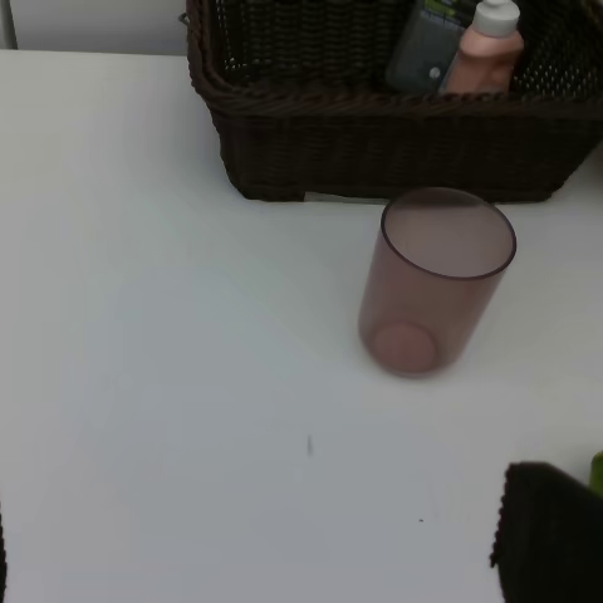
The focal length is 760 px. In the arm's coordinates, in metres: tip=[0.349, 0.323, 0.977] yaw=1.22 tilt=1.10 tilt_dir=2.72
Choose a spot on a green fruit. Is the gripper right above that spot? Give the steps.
Green fruit: pixel (601, 470)
Going straight down, the gripper lands: below the picture
Gap right in the picture ≈ 0.215 m
Gap up in the picture ≈ 0.130 m
Picture right, in the arm's axes = (cos(yaw), sin(yaw)) = (cos(1.22), sin(1.22)) = (0.344, 0.939)
Picture up, in the arm's axes = (-sin(yaw), cos(yaw)) = (-0.939, 0.344)
Move = gap right × picture right + gap up × picture up = 0.215 × (0.344, 0.939) + 0.130 × (-0.939, 0.344) = (-0.048, 0.247) m
New position = tip + move = (0.349, 0.323) + (-0.048, 0.247) = (0.301, 0.570) m
Distance to move = √((-0.048)² + 0.247²) = 0.252 m
Lined up (within 0.02 m)? 0.252 ≥ 0.02, so no
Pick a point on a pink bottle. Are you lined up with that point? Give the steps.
Pink bottle: pixel (491, 44)
Going straight down, the gripper lands: below the picture
Gap right in the picture ≈ 0.186 m
Gap up in the picture ≈ 0.385 m
Picture right, in the arm's axes = (cos(yaw), sin(yaw)) = (cos(1.22), sin(1.22)) = (0.344, 0.939)
Picture up, in the arm's axes = (-sin(yaw), cos(yaw)) = (-0.939, 0.344)
Move = gap right × picture right + gap up × picture up = 0.186 × (0.344, 0.939) + 0.385 × (-0.939, 0.344) = (-0.298, 0.307) m
New position = tip + move = (0.349, 0.323) + (-0.298, 0.307) = (0.051, 0.630) m
Distance to move = √((-0.298)² + 0.307²) = 0.428 m
Lined up (within 0.02 m)? 0.428 ≥ 0.02, so no
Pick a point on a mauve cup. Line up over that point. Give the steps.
Mauve cup: pixel (444, 254)
Going straight down, the gripper lands: below the picture
Gap right in the picture ≈ 0.142 m
Gap up in the picture ≈ 0.238 m
Picture right, in the arm's axes = (cos(yaw), sin(yaw)) = (cos(1.22), sin(1.22)) = (0.344, 0.939)
Picture up, in the arm's axes = (-sin(yaw), cos(yaw)) = (-0.939, 0.344)
Move = gap right × picture right + gap up × picture up = 0.142 × (0.344, 0.939) + 0.238 × (-0.939, 0.344) = (-0.175, 0.215) m
New position = tip + move = (0.349, 0.323) + (-0.175, 0.215) = (0.174, 0.538) m
Distance to move = √((-0.175)² + 0.215²) = 0.277 m
Lined up before moving (within 0.02 m)? 0.277 ≥ 0.02, so no
